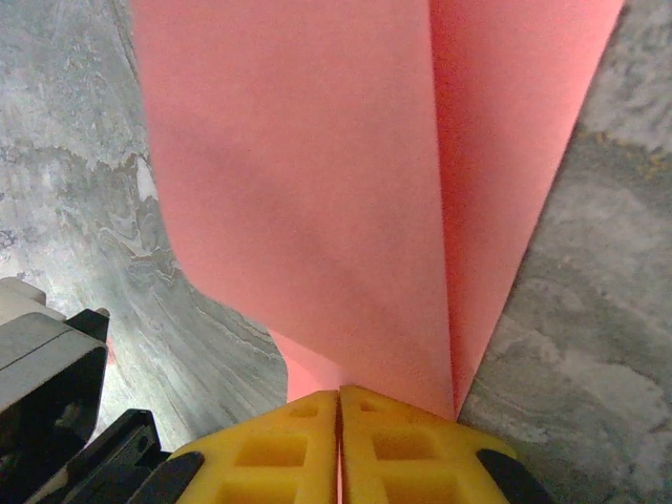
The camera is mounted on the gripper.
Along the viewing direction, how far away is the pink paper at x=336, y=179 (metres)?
0.077 metres
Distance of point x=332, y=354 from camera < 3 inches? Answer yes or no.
no
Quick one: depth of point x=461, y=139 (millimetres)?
60 millimetres
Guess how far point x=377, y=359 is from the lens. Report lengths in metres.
0.084 metres
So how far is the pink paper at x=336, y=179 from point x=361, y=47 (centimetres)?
2.3 centimetres
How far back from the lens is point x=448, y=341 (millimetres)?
71 millimetres
